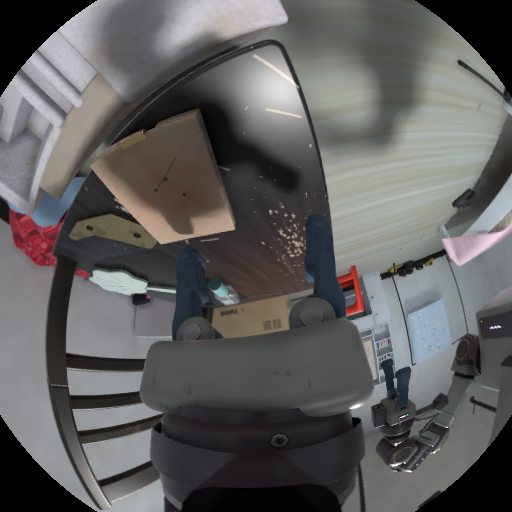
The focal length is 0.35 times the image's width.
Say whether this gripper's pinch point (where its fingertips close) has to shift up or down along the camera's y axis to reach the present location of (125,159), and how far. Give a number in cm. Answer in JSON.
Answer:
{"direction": "up", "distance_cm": 4.3}

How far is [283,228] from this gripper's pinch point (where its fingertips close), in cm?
6.6

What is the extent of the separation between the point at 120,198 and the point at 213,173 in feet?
0.220

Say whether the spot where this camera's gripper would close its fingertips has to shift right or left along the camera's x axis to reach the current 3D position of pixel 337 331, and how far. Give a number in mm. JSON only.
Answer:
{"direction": "right", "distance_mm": 25}

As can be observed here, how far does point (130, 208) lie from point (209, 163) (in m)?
0.068

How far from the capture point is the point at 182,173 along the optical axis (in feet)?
0.297

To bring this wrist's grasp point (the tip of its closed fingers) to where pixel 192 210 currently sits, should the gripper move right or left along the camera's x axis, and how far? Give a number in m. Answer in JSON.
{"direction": "left", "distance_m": 0.042}

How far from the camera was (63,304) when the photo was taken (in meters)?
0.138

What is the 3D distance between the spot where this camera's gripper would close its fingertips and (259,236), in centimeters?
6.5

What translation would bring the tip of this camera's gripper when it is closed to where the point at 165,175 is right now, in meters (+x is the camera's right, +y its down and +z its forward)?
(-0.049, -0.037, -0.034)

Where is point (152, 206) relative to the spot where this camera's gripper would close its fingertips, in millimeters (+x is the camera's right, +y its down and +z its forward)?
(-68, -24, -15)

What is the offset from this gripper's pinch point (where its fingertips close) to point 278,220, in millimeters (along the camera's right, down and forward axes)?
(24, -23, 43)

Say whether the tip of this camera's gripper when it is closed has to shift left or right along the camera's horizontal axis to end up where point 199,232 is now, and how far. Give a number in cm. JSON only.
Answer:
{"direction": "left", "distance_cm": 4.4}

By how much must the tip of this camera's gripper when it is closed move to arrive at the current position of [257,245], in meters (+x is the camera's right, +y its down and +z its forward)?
(0.005, -0.002, 0.080)

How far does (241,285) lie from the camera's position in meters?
0.325

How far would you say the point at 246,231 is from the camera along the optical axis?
0.574 feet

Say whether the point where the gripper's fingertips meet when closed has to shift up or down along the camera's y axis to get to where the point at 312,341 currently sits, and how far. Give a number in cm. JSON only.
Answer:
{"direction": "down", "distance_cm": 3.2}

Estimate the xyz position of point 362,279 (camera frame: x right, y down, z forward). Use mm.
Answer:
(1468, 324, 2193)

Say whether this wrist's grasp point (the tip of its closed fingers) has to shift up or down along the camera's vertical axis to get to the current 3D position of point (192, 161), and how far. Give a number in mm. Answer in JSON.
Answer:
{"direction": "up", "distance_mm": 41}

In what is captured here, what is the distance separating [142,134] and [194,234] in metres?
0.093
